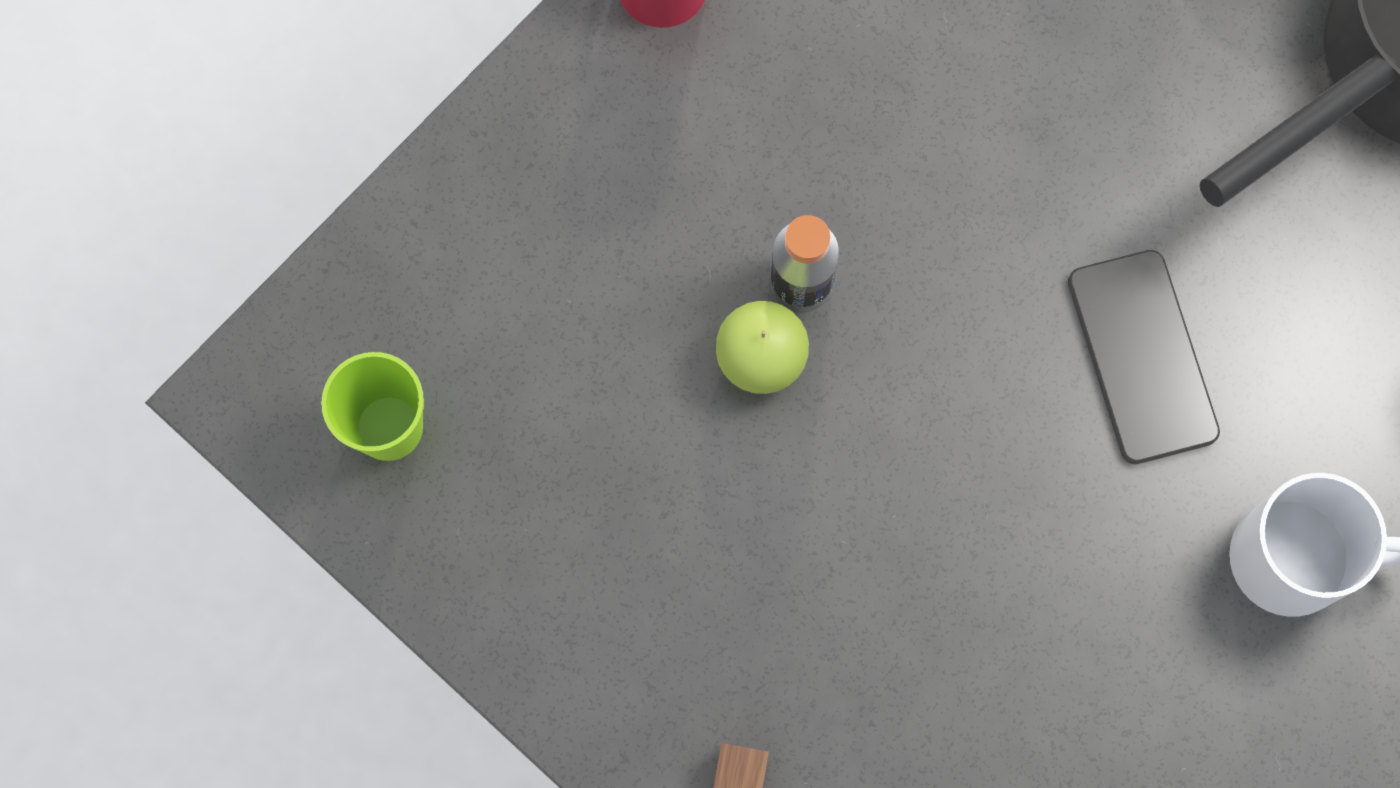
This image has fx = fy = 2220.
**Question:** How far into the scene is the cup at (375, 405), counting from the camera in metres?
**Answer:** 1.56

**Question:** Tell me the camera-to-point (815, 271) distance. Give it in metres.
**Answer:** 1.50

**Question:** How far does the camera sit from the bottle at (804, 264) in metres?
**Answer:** 1.50

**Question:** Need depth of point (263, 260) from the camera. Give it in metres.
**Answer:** 2.41

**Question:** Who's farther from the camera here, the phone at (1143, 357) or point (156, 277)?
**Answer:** point (156, 277)

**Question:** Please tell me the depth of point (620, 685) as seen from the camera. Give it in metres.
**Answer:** 1.52

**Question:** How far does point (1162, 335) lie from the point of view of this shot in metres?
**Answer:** 1.57

